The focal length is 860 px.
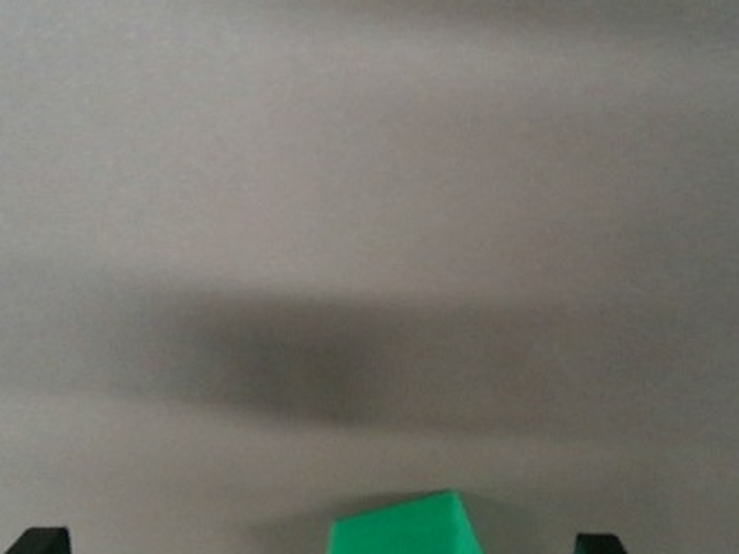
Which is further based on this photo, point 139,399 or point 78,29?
point 139,399

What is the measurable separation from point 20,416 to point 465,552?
4.53 inches

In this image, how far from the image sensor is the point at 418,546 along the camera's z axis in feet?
0.660

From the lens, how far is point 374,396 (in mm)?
205

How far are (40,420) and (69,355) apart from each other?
0.072 ft

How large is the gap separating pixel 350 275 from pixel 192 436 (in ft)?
0.199

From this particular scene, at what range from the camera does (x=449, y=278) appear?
0.190 meters

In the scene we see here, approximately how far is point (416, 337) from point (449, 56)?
0.211 ft

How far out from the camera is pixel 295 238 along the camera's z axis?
18.9 cm

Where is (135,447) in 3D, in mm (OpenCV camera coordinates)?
(-59, 43, 216)

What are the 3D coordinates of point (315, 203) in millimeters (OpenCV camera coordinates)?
(-12, -16, 186)

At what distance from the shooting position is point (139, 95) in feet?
0.587

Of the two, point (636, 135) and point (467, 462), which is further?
point (467, 462)

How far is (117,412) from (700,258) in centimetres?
14.2

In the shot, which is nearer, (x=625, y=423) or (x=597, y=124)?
(x=597, y=124)

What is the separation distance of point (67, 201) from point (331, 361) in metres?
0.070

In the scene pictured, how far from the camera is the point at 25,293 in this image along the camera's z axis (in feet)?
0.659

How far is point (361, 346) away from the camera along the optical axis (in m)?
0.200

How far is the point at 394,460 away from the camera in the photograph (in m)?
0.211

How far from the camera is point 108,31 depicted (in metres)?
0.174

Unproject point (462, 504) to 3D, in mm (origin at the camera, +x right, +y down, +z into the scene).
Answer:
(24, 57, 215)
